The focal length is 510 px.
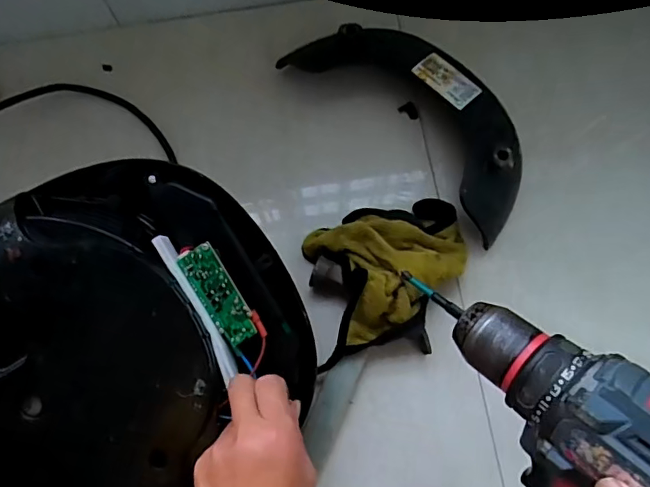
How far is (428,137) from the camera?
20.93 inches

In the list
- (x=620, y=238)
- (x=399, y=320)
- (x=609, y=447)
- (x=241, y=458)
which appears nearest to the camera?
(x=609, y=447)

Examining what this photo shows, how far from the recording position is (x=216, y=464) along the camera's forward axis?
1.042 feet

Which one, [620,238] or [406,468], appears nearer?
[406,468]

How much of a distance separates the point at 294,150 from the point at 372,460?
12.40 inches

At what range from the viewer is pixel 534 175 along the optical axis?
51.9 cm

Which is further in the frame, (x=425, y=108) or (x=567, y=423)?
(x=425, y=108)

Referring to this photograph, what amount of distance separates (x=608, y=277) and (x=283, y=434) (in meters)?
0.374

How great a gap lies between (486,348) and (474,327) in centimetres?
1.3

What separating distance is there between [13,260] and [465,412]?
38.9 cm

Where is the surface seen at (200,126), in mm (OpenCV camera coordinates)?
(-132, -124, 541)

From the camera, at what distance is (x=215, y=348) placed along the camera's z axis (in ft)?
1.202

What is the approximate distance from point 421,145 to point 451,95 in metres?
0.059

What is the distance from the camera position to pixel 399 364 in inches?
18.96

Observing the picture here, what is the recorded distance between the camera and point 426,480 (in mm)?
453

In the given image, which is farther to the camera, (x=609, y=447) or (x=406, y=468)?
(x=406, y=468)

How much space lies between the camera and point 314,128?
0.545 meters

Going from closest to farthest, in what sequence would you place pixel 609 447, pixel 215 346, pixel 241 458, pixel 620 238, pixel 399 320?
pixel 609 447
pixel 241 458
pixel 215 346
pixel 399 320
pixel 620 238

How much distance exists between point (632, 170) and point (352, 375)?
0.361m

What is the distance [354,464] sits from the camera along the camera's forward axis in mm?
457

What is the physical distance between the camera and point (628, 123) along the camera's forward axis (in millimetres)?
531

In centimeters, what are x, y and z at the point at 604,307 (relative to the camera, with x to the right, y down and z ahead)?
(27.5, 6.4, 50.2)

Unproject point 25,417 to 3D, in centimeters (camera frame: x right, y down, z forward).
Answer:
(-20.6, 12.0, 35.1)
